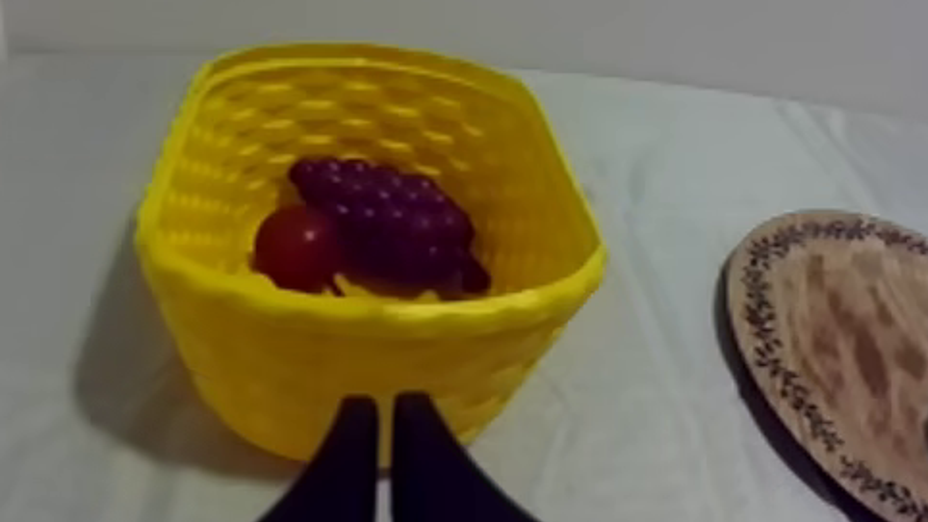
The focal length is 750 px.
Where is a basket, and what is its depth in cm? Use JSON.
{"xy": [299, 357], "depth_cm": 26.2}
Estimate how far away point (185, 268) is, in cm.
26.0
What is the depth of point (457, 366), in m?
0.270
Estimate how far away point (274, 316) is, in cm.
25.1
